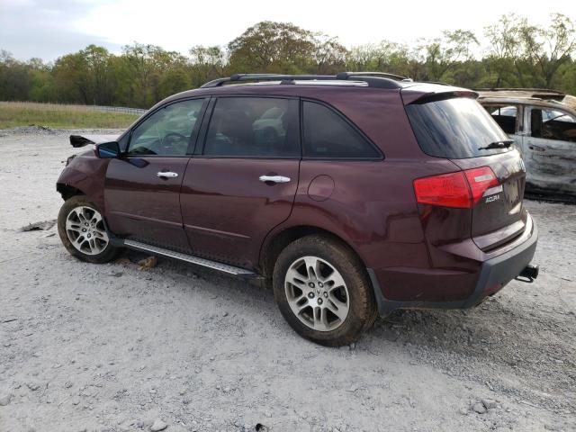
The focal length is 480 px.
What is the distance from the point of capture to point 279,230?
11.2 ft

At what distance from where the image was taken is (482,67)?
4481cm

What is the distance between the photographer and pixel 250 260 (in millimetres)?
3670

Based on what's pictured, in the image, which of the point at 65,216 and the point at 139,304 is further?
the point at 65,216

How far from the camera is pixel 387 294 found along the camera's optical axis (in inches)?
119

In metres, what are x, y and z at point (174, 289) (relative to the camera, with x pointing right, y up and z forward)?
(-1.05, -0.68, 4.39)

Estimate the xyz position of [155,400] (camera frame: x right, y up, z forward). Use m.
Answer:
(-0.78, -1.09, 2.82)

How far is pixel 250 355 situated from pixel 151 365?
26.1 inches

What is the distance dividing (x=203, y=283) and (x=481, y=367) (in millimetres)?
2522

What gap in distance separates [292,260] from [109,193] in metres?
2.23

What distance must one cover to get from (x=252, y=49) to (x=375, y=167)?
55750 millimetres

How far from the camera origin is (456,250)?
2816 millimetres

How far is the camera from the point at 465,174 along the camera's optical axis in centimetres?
284

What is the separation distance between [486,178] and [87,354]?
2891 millimetres

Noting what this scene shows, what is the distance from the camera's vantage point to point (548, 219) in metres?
6.88

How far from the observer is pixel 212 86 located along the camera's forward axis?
4145 mm

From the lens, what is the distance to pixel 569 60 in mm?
38156

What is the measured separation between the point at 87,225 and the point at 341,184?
309cm

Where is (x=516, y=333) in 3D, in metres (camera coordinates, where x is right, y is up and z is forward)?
(1.70, -0.87, 3.55)

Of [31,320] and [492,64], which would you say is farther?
[492,64]

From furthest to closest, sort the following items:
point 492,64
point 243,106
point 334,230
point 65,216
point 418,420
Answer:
point 492,64 → point 65,216 → point 243,106 → point 334,230 → point 418,420

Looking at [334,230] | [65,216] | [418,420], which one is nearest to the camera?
[418,420]

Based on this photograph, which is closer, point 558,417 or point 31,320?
point 558,417
